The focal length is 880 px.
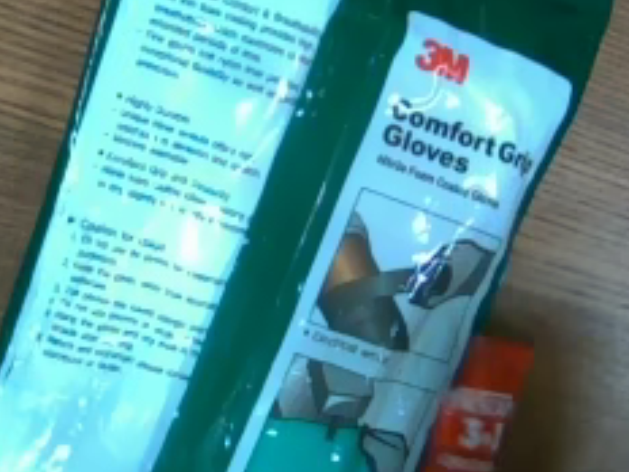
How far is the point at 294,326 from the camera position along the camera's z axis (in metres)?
0.243

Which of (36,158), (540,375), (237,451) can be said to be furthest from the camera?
(540,375)

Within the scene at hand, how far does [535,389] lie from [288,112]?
124 mm

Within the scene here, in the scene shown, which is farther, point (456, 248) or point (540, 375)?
point (540, 375)

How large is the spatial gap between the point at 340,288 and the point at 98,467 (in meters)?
0.081

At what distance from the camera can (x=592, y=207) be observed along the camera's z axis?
0.288 metres

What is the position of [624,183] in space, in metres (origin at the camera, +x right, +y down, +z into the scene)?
(0.089, -0.016, 0.290)

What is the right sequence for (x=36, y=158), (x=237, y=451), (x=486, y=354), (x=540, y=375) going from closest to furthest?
(x=36, y=158) → (x=237, y=451) → (x=486, y=354) → (x=540, y=375)

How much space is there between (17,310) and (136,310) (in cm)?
3.1

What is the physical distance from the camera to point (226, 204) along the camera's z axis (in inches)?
9.07

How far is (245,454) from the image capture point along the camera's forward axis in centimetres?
24.6

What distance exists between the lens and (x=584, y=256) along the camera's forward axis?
290 mm

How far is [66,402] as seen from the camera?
227 mm

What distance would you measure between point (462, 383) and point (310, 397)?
1.91 inches

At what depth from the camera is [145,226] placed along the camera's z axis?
0.225 metres

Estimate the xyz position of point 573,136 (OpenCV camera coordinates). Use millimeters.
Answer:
(73, -29, 281)

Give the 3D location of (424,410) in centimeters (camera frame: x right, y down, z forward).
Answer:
(2.9, 5.0, 26.7)

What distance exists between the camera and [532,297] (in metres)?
0.287

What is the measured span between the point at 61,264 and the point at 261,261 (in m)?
0.053

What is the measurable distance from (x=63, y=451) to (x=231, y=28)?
0.120 meters

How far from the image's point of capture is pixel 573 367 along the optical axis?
297mm

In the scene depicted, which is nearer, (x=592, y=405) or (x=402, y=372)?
(x=402, y=372)

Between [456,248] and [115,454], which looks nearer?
[115,454]
